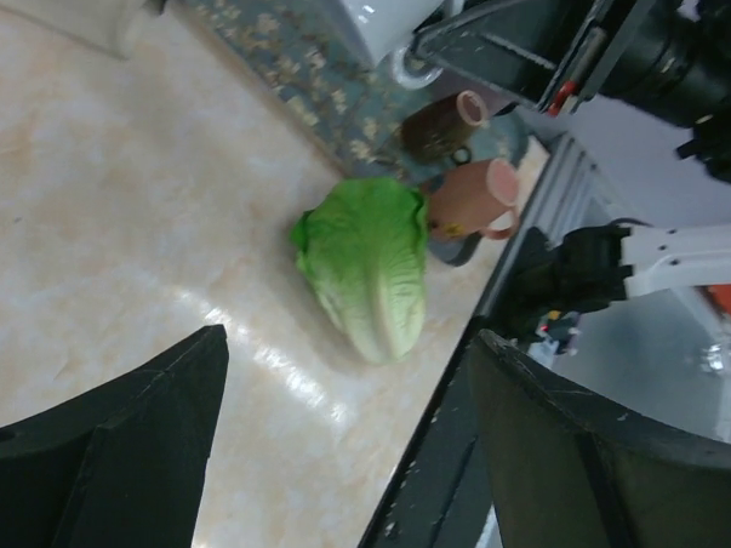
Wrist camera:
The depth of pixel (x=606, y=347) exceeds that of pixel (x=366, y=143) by 15.9 cm.
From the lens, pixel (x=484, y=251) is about 68.2 cm away.
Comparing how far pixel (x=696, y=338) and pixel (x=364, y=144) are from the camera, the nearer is pixel (x=364, y=144).
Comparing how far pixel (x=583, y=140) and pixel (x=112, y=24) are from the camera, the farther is pixel (x=583, y=140).
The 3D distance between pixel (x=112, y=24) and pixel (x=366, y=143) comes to 28.3 cm.
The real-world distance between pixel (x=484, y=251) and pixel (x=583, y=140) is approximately 31.9 cm.
